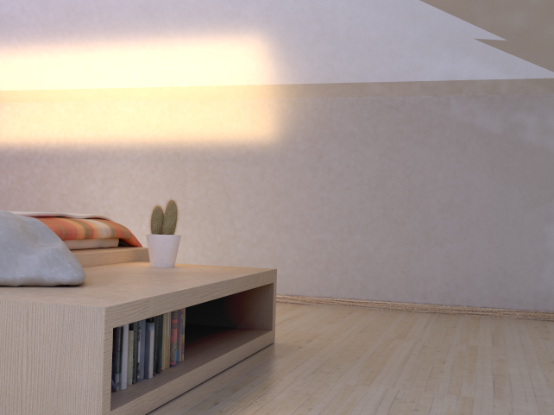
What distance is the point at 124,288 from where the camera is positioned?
217cm

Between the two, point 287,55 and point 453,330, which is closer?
point 453,330

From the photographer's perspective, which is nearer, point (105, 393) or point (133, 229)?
point (105, 393)

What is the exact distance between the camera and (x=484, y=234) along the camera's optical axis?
170 inches

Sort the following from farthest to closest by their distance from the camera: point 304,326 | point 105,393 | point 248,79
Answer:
point 248,79 → point 304,326 → point 105,393

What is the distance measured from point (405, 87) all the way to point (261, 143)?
0.92 m

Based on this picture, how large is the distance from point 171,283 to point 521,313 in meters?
2.52

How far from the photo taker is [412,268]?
442 cm

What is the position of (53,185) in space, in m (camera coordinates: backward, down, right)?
(-5.05, -0.14, -1.49)

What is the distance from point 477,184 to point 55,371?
10.1 ft

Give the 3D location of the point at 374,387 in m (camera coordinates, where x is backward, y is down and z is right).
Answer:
(-2.41, 0.56, 0.30)

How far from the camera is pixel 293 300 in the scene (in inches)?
180

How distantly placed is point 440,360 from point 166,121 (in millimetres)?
2579

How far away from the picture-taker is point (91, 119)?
4.98 meters

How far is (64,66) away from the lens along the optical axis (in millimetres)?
4834

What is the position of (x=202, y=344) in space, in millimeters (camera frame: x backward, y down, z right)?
(-2740, 491, -268)

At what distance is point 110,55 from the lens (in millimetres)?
4692

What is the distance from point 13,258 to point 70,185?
2955 millimetres

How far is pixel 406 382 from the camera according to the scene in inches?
98.5

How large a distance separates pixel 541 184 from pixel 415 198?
681 mm

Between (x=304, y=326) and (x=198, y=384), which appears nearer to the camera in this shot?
(x=198, y=384)

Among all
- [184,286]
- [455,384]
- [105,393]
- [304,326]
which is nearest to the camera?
[105,393]

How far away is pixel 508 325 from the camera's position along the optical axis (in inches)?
156
